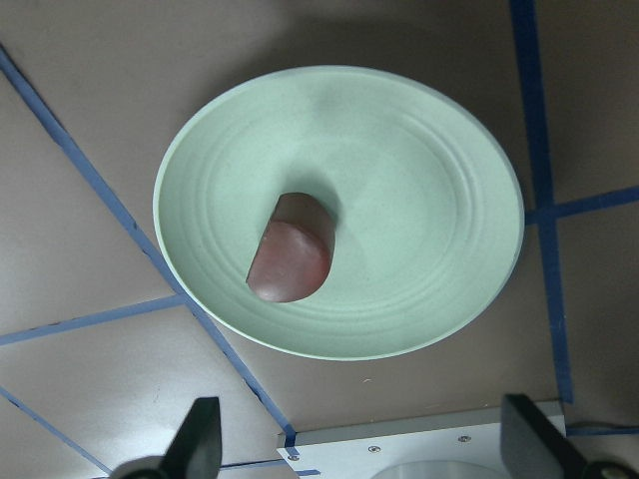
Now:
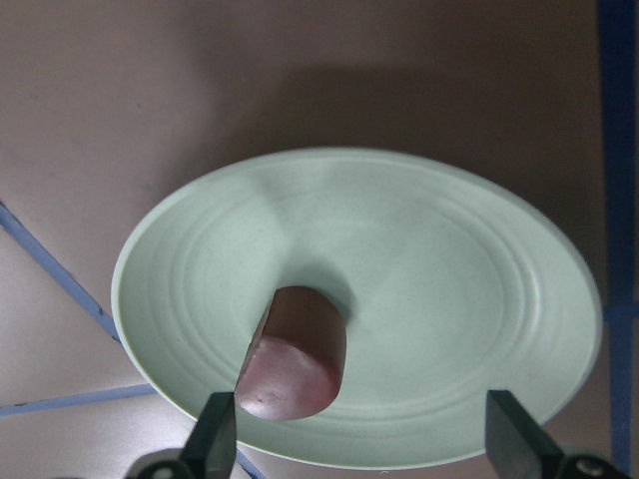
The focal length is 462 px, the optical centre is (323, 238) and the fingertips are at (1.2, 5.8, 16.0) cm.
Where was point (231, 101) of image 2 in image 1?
[251, 38]
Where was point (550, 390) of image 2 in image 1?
[492, 278]
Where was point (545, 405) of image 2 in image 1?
[490, 290]
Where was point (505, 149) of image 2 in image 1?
[449, 76]
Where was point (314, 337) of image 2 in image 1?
[310, 223]
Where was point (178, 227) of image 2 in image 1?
[206, 140]
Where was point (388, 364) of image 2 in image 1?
[368, 267]
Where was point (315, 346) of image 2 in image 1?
[312, 229]
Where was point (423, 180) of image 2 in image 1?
[391, 99]
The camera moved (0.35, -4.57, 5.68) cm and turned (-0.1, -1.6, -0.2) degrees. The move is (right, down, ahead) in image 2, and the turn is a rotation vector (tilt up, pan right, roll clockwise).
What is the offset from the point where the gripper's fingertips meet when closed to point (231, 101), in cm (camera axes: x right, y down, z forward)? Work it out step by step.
In image 1: (251, 38)
Lens distortion: small
With the camera's turn undone = (251, 38) rotated by (0.1, 1.6, 0.2) degrees = (265, 38)
Disparity in y = 38 − 101 = -63 px
Pixels from centre = 38 − 238 = -200 px
Depth = (focal length × move down − pixels from centre × move ahead) ÷ disparity = (462 × (-4.57) − (-200) × 5.68) ÷ (-63) = (-2111.34 − (-1136)) ÷ (-63) = -975.34 ÷ (-63) = 15.5 cm
Right of the camera = (x − centre x) × depth ÷ focal length = (231 − 323) × 15.5 ÷ 462 = -3.1 cm
Down from the camera = (y − centre y) × depth ÷ focal length = (101 − 238) × 15.5 ÷ 462 = -4.6 cm
Offset = (right, down, depth) − fingertips = (-3.1, -4.6, 15.5) − (1.2, 5.8, 16.0) = (-4.3, -10.4, -0.5) cm
Would closing now pinch that exact spot? no
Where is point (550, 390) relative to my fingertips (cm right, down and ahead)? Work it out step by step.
In image 1: (492, 278)
Lens distortion: small
With the camera's turn undone = (492, 278) rotated by (0.1, 1.6, 0.2) degrees = (507, 278)
Disparity in y = 278 − 390 = -112 px
Pixels from centre = 278 − 238 = 40 px
Depth = (focal length × move down − pixels from centre × move ahead) ÷ disparity = (462 × (-4.57) − 40 × 5.68) ÷ (-112) = (-2111.34 − 227.2) ÷ (-112) = -2338.54 ÷ (-112) = 20.9 cm
Right of the camera = (x − centre x) × depth ÷ focal length = (550 − 323) × 20.9 ÷ 462 = 10.3 cm
Down from the camera = (y − centre y) × depth ÷ focal length = (390 − 238) × 20.9 ÷ 462 = 6.9 cm
Offset = (right, down, depth) − fingertips = (10.3, 6.9, 20.9) − (1.2, 5.8, 16.0) = (9.1, 1.1, 4.9) cm
Would closing now pinch that exact spot? no
